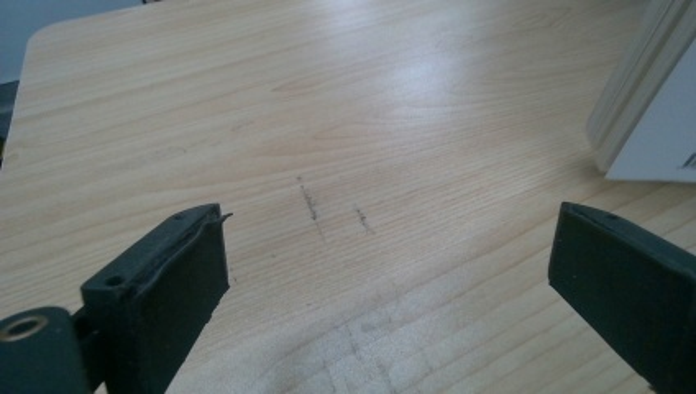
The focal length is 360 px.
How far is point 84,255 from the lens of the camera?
0.166 metres

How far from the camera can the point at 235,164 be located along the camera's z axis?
0.197 meters

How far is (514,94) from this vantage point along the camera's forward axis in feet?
0.739

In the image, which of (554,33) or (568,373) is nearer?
(568,373)

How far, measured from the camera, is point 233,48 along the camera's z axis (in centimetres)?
27.1

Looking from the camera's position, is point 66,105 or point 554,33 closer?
point 66,105

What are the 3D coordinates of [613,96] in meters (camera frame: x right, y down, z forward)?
(0.121, -0.046, 0.162)

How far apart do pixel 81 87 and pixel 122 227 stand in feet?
0.458

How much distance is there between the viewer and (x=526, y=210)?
17.2cm

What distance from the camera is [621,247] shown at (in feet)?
0.220

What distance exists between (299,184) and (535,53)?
0.197 meters

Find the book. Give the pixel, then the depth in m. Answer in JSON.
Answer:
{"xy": [649, 105], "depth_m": 0.141}

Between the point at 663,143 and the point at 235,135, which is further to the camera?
the point at 235,135

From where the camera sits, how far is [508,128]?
0.678ft

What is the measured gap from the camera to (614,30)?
26.6 centimetres

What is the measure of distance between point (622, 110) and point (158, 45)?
30.8 cm

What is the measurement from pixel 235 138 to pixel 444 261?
13.6cm

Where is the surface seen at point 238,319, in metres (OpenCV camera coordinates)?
(-0.045, 0.050, 0.144)
